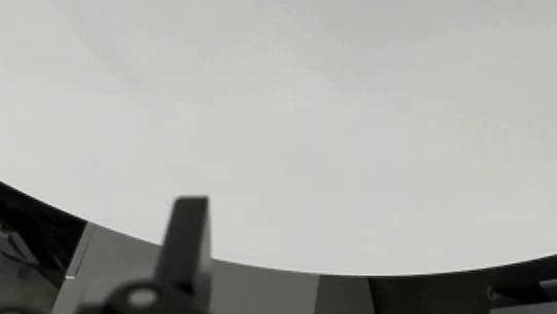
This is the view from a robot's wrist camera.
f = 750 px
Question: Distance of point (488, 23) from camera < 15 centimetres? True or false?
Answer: false

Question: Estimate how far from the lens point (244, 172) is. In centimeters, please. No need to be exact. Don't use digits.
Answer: forty-nine centimetres

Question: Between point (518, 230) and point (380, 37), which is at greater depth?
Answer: point (518, 230)

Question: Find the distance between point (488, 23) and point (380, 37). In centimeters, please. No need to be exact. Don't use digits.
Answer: five centimetres

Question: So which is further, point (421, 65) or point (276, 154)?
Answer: point (276, 154)

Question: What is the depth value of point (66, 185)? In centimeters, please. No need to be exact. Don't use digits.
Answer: fifty-three centimetres

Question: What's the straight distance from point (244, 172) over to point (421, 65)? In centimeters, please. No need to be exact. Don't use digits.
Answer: fifteen centimetres

